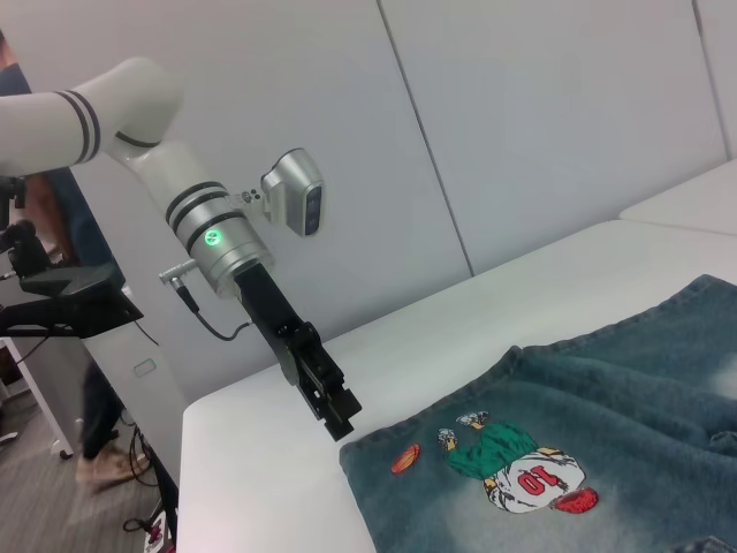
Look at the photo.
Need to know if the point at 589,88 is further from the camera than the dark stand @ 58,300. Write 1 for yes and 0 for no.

0

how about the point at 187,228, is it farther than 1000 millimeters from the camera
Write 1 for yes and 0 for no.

0

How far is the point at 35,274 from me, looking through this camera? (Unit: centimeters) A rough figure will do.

175 centimeters

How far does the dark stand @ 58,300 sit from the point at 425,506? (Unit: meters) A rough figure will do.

1.18 meters

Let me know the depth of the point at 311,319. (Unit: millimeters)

883 millimeters

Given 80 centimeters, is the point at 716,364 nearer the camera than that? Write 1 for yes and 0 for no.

1

